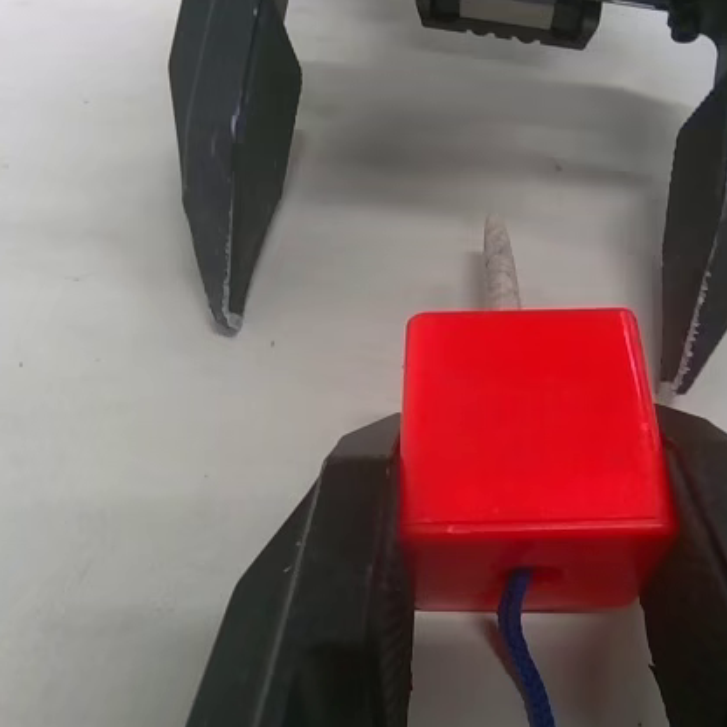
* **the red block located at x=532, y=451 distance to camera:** 7.6 centimeters
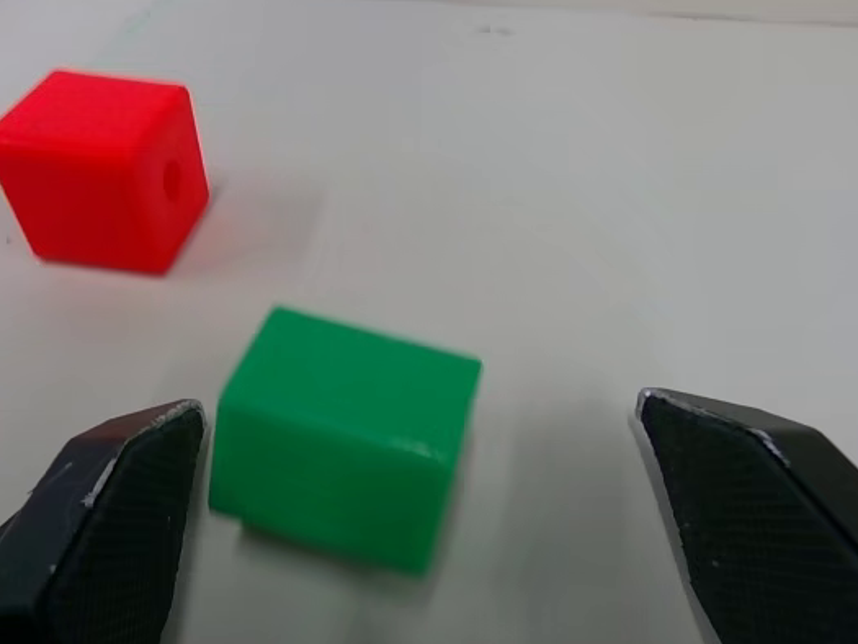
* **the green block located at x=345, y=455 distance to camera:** 8.0 centimeters
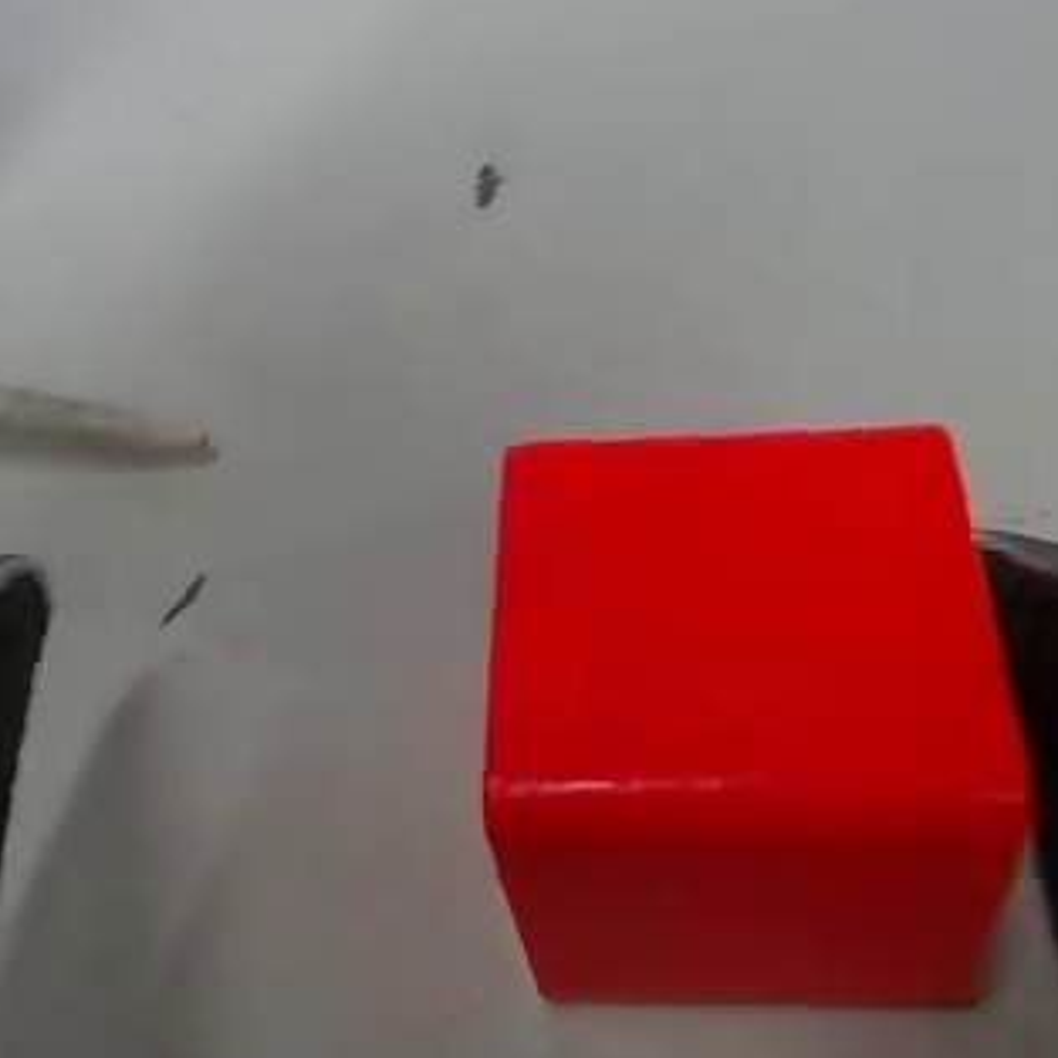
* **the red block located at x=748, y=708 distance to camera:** 7.7 centimeters
